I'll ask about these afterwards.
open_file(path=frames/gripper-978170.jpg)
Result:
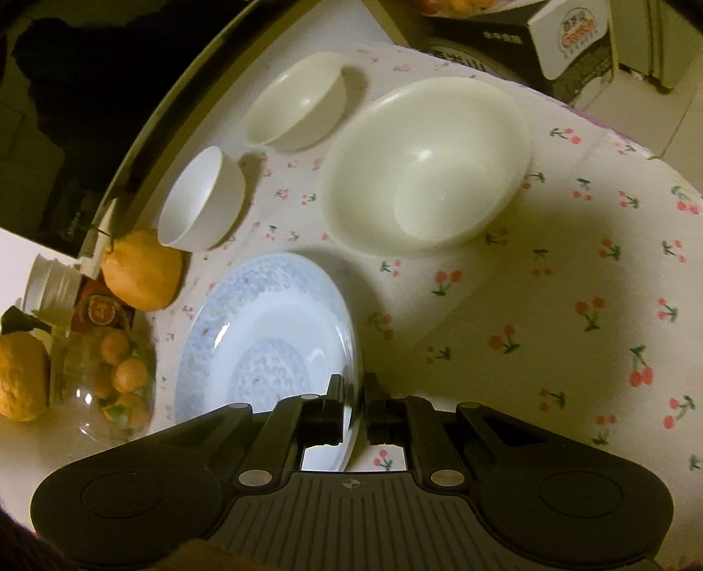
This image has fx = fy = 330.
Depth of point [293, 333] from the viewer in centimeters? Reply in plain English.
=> Looks like 17.7 centimeters.
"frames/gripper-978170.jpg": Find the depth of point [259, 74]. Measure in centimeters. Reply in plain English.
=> Somewhere near 27.8 centimeters.
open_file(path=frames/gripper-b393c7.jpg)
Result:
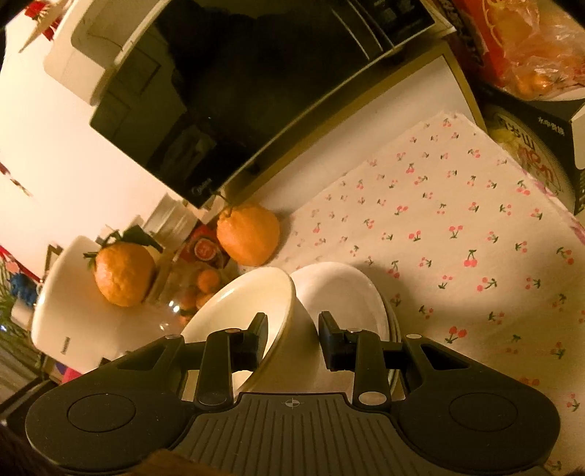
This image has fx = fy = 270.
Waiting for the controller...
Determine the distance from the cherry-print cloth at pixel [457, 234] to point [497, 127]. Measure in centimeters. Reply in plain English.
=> ~44.9 centimeters
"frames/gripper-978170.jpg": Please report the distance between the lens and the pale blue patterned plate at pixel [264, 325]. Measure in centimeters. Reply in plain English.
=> Its depth is about 19.2 centimeters.
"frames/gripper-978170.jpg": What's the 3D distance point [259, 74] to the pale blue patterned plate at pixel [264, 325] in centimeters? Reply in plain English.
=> roughly 27.6 centimeters
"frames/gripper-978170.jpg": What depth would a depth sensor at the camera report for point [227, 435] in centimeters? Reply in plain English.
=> About 7.2 centimeters.
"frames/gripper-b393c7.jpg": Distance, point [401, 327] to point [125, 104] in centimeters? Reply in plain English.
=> The distance is about 39.9 centimeters.
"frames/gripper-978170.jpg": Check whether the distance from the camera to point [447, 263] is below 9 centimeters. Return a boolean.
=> false
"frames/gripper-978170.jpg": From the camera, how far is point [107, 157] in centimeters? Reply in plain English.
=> Looks like 22.1 centimeters.
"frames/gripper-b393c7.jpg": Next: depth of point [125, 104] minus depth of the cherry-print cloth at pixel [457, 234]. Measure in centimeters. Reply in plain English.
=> 5.8 centimeters.
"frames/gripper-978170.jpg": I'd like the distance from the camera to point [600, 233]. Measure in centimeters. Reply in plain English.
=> Roughly 11.3 centimeters.
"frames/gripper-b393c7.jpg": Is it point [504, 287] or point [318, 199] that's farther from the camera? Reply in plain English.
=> It would be point [318, 199].
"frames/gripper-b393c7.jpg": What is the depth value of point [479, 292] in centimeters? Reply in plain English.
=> It's about 16.8 centimeters away.
